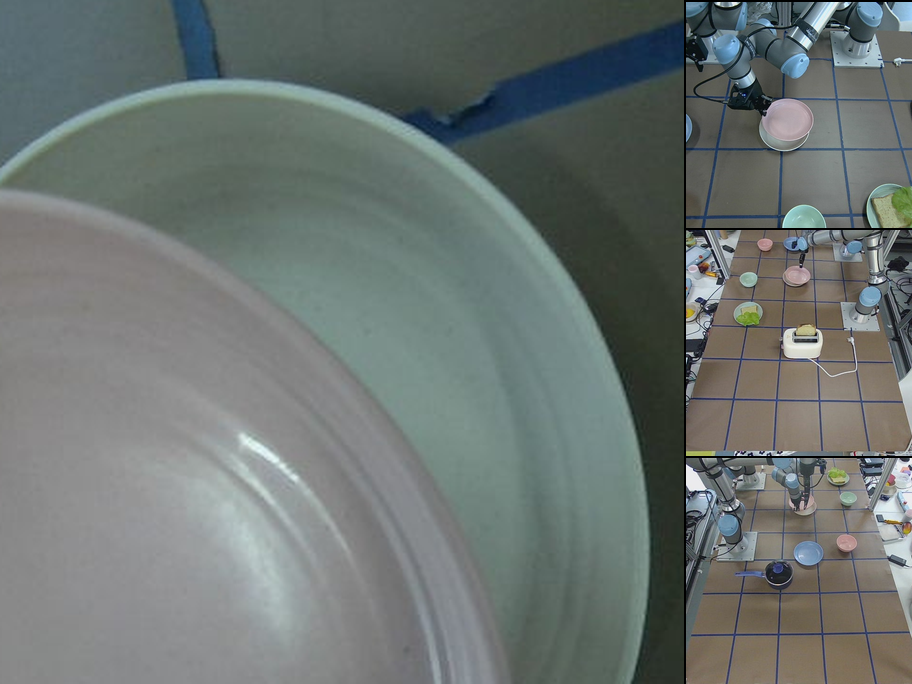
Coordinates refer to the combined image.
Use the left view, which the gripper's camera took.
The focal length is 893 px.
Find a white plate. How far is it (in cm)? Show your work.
Pixel: (453, 369)
Opposite edges: (147, 93), (647, 593)
Span in the image = √((647 - 147)² + (593 - 93)²) = 707 px
Actual span ≈ 15.2 cm
Depth = focal length · actual span / span in the image = 893 · 15.2 / 707 = 19.2 cm
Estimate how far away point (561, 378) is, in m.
0.187
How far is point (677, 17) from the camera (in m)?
0.192
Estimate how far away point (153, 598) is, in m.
0.190
